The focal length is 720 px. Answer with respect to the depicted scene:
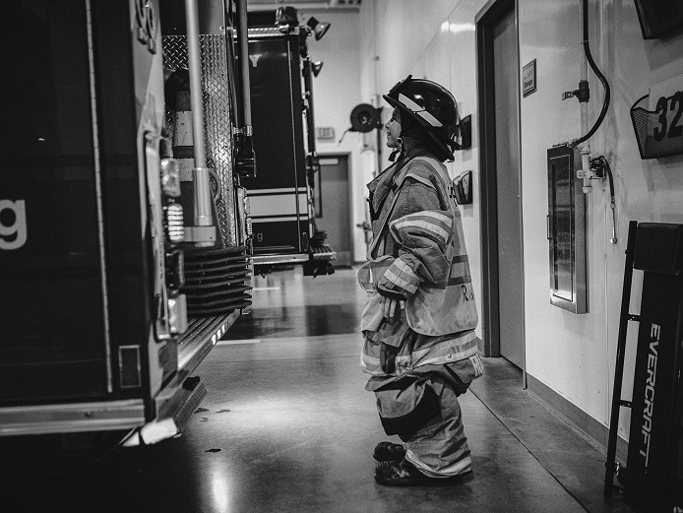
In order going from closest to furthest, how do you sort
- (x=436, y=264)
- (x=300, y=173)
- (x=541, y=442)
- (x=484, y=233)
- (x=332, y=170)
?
(x=436, y=264) → (x=541, y=442) → (x=484, y=233) → (x=300, y=173) → (x=332, y=170)

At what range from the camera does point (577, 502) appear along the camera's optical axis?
3004mm

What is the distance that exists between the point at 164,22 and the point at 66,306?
2.58 m

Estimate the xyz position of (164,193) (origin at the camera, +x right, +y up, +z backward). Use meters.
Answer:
(-0.50, 0.18, -2.07)

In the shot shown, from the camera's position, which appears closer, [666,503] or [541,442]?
[666,503]

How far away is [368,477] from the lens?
11.2 ft

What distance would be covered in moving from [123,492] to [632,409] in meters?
2.23

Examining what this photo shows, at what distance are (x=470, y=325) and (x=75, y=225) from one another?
1.87 m

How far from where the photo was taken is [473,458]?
11.8ft

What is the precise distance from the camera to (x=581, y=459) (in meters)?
3.50

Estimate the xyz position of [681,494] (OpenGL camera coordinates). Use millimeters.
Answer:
(1182, -828, -2514)

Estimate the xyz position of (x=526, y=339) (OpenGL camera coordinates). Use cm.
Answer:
(124, -56, -487)

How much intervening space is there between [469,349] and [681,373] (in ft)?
3.02

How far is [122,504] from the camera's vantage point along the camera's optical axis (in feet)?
10.3

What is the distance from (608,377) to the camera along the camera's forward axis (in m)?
3.50

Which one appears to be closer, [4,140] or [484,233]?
[4,140]

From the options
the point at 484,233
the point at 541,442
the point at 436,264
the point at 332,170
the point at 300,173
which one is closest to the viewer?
the point at 436,264

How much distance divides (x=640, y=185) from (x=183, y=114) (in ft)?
7.51

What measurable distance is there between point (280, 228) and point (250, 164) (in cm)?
360

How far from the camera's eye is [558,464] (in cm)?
345

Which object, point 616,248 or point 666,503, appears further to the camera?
point 616,248

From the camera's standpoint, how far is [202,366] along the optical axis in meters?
6.14

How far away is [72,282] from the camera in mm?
1907
